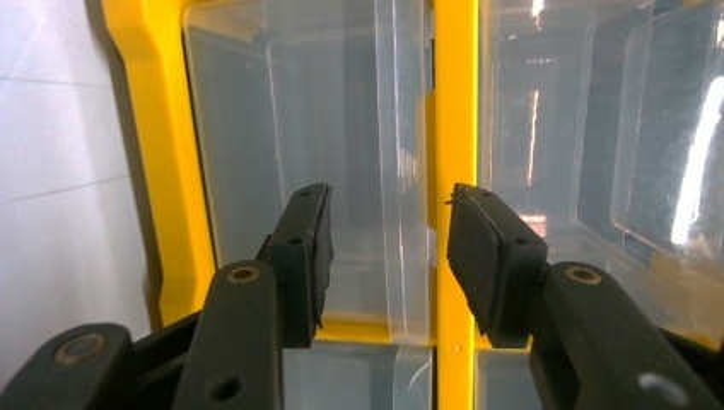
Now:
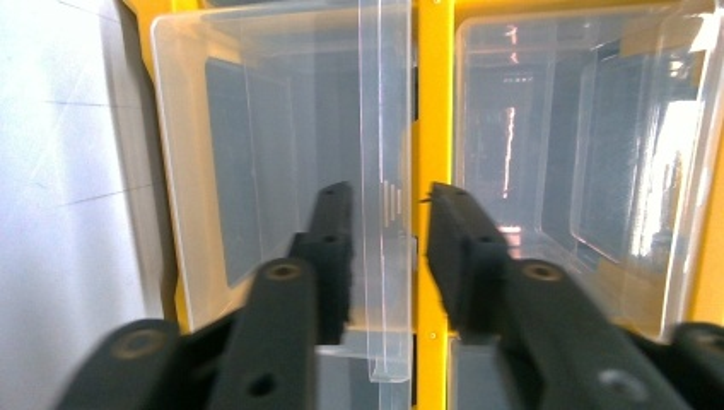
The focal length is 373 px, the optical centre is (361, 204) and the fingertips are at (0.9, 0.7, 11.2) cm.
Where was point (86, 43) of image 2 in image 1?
[35, 6]
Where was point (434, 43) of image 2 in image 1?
[455, 6]
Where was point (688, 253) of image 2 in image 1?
out of view
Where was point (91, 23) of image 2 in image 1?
out of view
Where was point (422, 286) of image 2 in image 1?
[443, 286]
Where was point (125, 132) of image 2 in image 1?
[91, 114]
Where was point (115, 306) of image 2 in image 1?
[88, 314]
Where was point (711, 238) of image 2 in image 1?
out of view
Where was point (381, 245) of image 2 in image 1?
[400, 245]
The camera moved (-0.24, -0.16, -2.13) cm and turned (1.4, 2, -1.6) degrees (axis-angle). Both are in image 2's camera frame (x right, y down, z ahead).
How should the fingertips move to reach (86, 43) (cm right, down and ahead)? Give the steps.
Match in image 1: (35, 6)
Lens distortion: small
Without the rotation = (35, 6) rotated by (-1.4, -2, 1.6) degrees = (22, 2)
Parallax in x = 22 - 86 = -64 px
Pixels from centre = 22 - 361 = -339 px
Depth = (focal length * move right - pixels from centre * move ahead) / parallax = (373 * (-0.24) - (-339) * (-2.13)) / (-64) = (-89.52 - 722.07) / (-64) = -811.59 / (-64) = 12.7 cm
Right of the camera ~ -9.5 cm
Down from the camera ~ -5.6 cm
From the fingertips = (right, down, depth) - fingertips = (-9.5, -5.6, 12.7) - (0.9, 0.7, 11.2) = (-10.4, -6.3, 1.5) cm
Between the fingers? no
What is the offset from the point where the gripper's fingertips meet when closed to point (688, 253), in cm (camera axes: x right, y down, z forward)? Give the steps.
Match in image 1: out of view, so can't triangulate
Depth by eye ~ 12.9 cm
Right of the camera ~ 11.5 cm
Down from the camera ~ 1.7 cm
From the fingertips = (right, down, depth) - fingertips = (11.5, 1.7, 12.9) - (0.9, 0.7, 11.2) = (10.6, 1.0, 1.7) cm
Between the fingers? no
